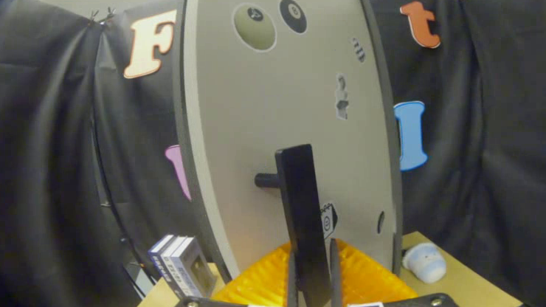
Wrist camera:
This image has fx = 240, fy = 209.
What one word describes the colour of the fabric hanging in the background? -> Black
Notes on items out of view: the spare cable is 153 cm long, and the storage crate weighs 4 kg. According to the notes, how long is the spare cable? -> The spare cable is 153 cm long.
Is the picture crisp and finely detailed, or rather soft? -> The picture is rather soft, with little fine detail.
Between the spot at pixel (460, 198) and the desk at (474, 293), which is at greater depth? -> The spot at pixel (460, 198)
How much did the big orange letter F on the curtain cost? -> The photo can't show what the letter cost, so I can't tell.
